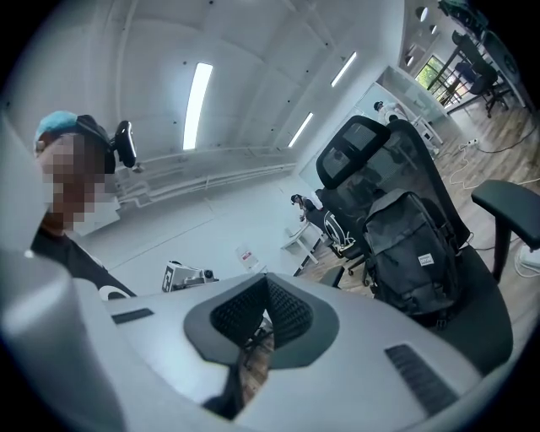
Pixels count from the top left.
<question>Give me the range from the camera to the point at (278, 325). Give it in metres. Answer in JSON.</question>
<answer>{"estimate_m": 0.083}</answer>
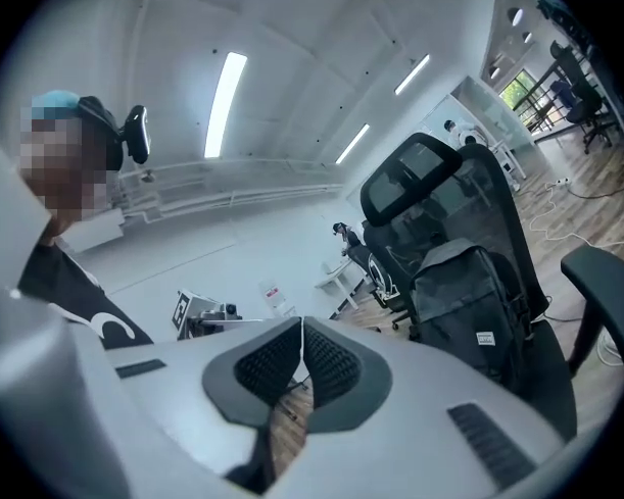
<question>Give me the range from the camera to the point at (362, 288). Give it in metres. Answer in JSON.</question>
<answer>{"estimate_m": 3.396}</answer>
